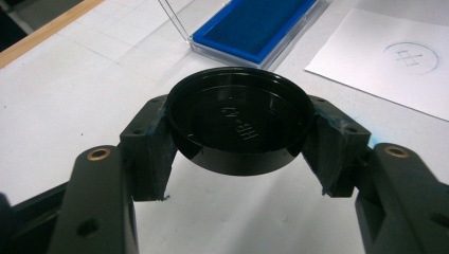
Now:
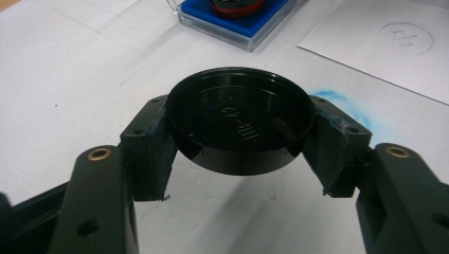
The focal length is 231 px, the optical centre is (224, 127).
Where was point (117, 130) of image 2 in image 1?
hidden
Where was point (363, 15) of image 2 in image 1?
[367, 36]
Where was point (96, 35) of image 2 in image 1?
[116, 66]
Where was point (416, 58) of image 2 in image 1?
[422, 77]
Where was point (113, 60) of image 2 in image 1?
[132, 89]
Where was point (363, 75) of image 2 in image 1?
[369, 96]
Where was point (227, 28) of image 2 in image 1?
[236, 55]
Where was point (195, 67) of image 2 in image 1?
hidden
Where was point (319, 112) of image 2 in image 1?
on the gripper
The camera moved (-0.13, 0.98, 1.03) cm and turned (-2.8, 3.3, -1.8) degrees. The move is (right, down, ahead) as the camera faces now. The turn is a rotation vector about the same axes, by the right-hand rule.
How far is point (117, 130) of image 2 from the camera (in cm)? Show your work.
Match in image 1: hidden, so can't triangulate
Depth by eye ≈ 16.8 cm
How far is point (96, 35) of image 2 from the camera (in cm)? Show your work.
Match in image 1: (116, 66)
Lens distortion: small
Without the rotation = (116, 66) rotated by (2.8, -3.3, 1.8) degrees = (100, 48)
Shift in y = 48 - 35 = 13 px
Pixels from centre = 48 - 127 = -79 px
Depth = (focal length × move down - pixels from centre × move ahead) / shift = (231 × 0.98 - (-79) × 1.03) / 13 = (226.38 - (-81.37)) / 13 = 307.75 / 13 = 23.7 cm
